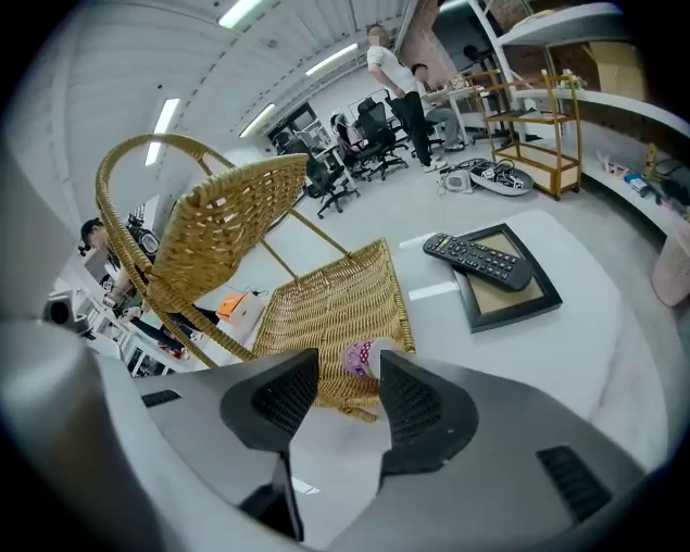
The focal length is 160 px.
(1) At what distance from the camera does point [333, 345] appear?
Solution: roughly 0.214 metres
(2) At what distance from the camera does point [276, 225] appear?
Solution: roughly 4.157 metres
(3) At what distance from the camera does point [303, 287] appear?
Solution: roughly 0.323 metres
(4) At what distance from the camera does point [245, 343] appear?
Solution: roughly 0.369 metres
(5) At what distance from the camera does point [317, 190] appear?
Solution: roughly 1.898 metres
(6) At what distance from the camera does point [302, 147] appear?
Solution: roughly 1.477 metres
